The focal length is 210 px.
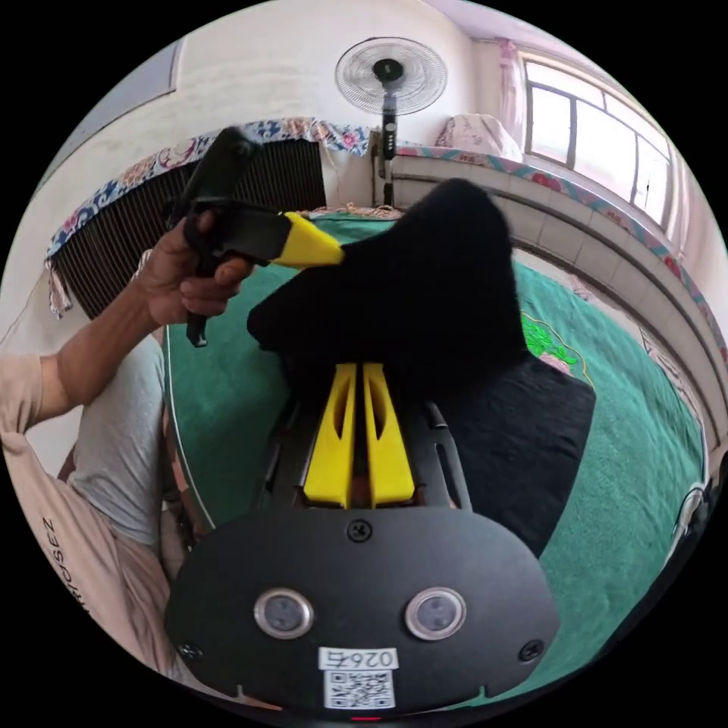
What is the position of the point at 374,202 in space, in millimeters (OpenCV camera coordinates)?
(64, -1133, 1212)

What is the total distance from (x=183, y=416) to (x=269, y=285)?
28.6 cm

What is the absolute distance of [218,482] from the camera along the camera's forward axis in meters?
0.16

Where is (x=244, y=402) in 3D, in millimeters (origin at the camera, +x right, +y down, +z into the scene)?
(-134, 37, 213)

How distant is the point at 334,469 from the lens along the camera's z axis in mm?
66

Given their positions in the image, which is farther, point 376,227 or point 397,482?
point 376,227

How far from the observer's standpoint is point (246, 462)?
0.562 ft

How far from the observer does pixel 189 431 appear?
18.7 centimetres

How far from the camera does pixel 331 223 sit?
0.64m

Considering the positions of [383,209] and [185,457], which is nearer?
[185,457]

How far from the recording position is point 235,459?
6.80 inches

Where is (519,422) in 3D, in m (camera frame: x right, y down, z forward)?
(0.166, 0.057, 0.191)

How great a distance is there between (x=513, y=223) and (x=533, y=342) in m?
0.98

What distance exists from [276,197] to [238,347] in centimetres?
86.8

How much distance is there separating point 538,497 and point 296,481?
0.718ft

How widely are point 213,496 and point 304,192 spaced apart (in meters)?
1.14

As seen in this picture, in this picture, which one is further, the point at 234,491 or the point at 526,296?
the point at 526,296

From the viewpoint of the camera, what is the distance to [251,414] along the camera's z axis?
203 mm

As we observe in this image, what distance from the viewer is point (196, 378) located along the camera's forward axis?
23.6cm

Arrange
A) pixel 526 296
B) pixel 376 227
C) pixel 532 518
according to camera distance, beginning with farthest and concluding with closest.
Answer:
pixel 376 227, pixel 526 296, pixel 532 518

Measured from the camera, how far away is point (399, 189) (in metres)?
1.04

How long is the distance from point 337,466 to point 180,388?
0.29m

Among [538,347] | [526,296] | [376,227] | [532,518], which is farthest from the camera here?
[376,227]
